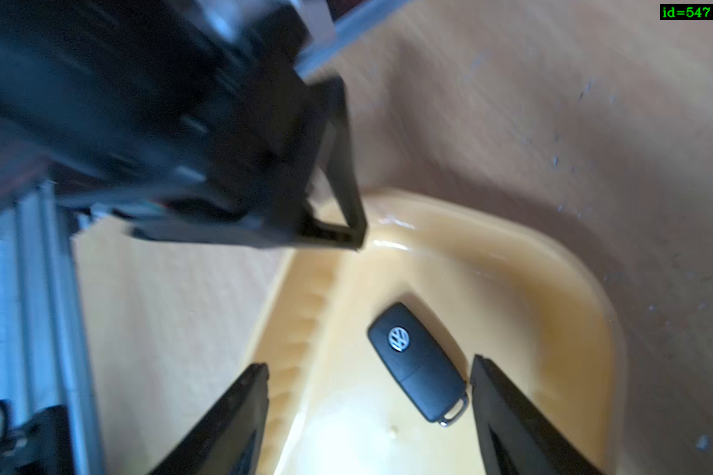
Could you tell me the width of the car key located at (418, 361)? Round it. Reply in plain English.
Side to side, the width of the car key located at (418, 361) is about 3 cm.

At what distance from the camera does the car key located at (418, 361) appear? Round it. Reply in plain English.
The car key located at (418, 361) is at a depth of 18 cm.

